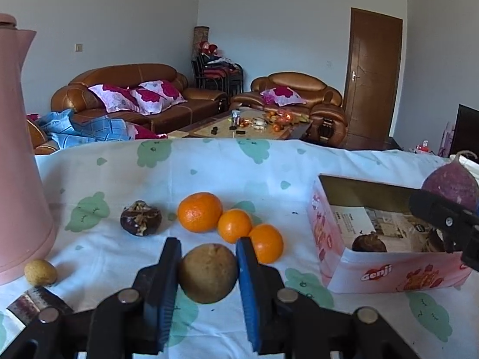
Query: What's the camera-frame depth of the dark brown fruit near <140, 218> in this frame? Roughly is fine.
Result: approx. 0.26 metres
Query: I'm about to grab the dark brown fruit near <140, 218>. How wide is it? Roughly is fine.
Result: approx. 0.04 metres
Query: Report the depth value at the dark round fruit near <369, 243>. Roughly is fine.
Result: approx. 0.22 metres
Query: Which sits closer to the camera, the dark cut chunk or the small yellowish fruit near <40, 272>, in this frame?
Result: the dark cut chunk
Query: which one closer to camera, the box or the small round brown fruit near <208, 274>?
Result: the small round brown fruit
